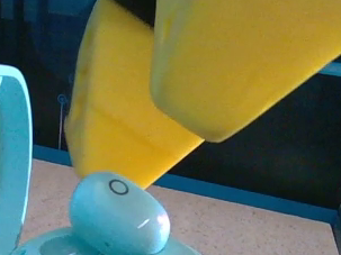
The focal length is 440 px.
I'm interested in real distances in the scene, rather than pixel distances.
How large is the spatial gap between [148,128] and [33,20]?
2.159 ft

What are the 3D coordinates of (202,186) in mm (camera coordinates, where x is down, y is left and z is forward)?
(98, -52, 733)

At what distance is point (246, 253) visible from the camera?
0.562 m

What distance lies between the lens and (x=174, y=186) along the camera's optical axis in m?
0.718

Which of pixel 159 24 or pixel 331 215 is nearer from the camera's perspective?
pixel 159 24

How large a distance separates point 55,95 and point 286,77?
0.715 meters

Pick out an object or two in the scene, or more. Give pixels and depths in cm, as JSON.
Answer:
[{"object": "teal earbud", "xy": [119, 215], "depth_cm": 8.2}]

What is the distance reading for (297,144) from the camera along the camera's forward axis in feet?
2.313

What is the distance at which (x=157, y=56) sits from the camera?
0.249ft

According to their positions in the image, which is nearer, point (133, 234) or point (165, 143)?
point (133, 234)

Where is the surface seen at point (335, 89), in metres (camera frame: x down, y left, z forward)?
(-0.053, -0.232, 0.671)

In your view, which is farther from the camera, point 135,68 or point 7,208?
point 135,68

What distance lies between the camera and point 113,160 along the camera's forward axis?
4.31 inches

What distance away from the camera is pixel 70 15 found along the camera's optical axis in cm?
69.9

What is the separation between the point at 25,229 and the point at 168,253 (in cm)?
49.0

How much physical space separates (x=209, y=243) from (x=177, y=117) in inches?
20.44

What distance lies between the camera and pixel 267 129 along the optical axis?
706 millimetres

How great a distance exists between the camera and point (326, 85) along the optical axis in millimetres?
671
